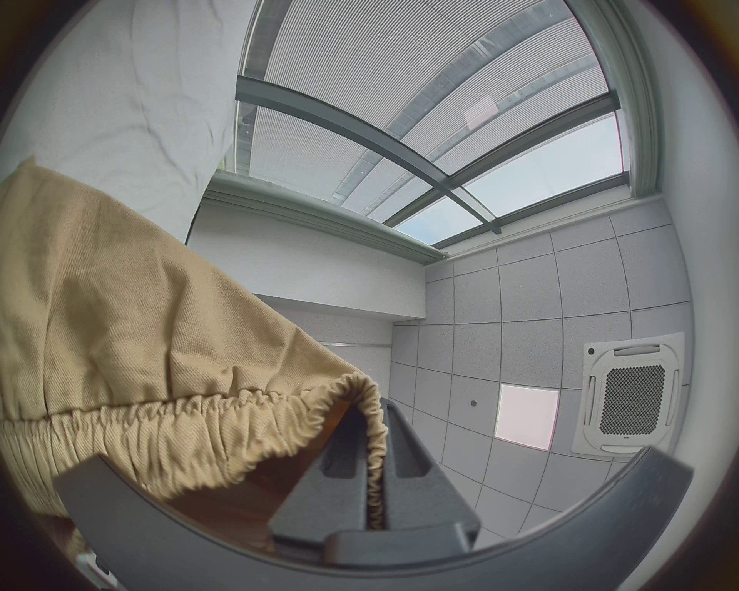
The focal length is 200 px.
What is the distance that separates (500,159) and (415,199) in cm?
81.9

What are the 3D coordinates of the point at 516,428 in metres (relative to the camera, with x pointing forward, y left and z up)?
(1.462, -1.458, -1.317)

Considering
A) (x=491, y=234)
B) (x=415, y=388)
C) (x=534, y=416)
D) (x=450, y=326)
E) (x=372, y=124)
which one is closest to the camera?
(x=372, y=124)

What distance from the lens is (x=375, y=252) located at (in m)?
2.466

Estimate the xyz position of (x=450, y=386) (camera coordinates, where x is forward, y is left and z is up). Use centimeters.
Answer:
(225.4, -101.2, -113.2)

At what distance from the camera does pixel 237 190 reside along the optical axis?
134.0 centimetres

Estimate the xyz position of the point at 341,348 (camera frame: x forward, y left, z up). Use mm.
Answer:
(2837, 409, -776)

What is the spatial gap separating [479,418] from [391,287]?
1882 mm

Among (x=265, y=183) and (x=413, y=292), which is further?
(x=413, y=292)

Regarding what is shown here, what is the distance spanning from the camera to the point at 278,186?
144.9 centimetres

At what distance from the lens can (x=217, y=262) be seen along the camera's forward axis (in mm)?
1517

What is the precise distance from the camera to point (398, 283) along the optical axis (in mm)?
2629

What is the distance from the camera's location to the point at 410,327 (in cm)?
303.8

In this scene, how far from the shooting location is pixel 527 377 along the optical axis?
4.894 ft

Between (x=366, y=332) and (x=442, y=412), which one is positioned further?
(x=366, y=332)

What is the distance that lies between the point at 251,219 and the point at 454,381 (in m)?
2.882

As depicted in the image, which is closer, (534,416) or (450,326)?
(534,416)

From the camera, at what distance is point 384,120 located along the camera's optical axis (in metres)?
1.029

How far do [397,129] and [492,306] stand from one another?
1.897m

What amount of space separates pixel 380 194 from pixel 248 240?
130.5 centimetres

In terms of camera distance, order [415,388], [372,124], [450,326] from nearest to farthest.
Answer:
[372,124], [450,326], [415,388]

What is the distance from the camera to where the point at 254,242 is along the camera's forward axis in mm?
1712

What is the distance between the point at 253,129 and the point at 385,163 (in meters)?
0.945
